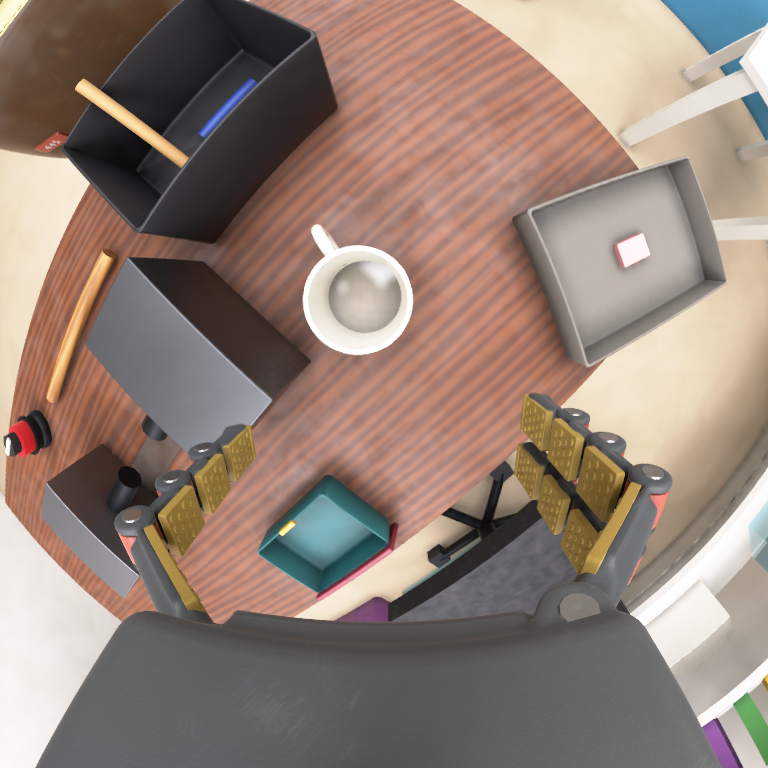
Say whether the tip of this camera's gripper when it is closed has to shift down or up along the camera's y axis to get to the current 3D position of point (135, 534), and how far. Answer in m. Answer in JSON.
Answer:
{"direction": "down", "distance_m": 0.019}

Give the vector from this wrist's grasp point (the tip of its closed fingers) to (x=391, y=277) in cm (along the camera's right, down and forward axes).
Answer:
(0.7, -13.9, 19.1)

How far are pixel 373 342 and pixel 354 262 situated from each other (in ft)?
0.34

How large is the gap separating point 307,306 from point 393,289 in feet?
0.38

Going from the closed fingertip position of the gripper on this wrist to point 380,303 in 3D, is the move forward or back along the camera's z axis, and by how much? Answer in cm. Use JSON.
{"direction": "forward", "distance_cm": 19.9}

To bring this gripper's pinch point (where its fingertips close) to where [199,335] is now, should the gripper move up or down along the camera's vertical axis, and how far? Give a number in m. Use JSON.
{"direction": "up", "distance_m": 0.064}

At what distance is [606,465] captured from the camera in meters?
0.09

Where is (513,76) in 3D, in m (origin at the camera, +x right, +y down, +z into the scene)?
(0.157, -0.372, 0.287)

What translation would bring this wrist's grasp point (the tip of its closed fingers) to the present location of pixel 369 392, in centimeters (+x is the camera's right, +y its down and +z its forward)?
(-1.7, -1.7, 23.3)

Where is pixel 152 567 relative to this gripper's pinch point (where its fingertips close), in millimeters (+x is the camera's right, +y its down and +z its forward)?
(-62, 21, -97)

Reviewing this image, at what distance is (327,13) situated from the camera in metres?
0.26

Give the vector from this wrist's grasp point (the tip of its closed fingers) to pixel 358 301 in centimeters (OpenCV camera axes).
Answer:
(-2.8, -11.5, 19.8)

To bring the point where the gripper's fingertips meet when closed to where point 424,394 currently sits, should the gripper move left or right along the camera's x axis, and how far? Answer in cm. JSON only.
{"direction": "right", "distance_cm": 4.6}

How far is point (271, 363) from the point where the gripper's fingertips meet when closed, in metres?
0.17

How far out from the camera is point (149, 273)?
0.776 feet

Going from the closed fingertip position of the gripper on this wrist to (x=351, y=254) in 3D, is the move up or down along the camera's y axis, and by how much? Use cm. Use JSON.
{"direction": "up", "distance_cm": 14.0}

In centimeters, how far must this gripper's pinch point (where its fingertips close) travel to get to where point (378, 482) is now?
28.3

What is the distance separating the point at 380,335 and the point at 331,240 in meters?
0.11

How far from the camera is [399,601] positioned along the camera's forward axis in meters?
0.92

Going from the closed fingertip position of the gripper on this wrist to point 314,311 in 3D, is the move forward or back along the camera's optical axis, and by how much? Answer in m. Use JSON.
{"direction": "forward", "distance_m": 0.132}
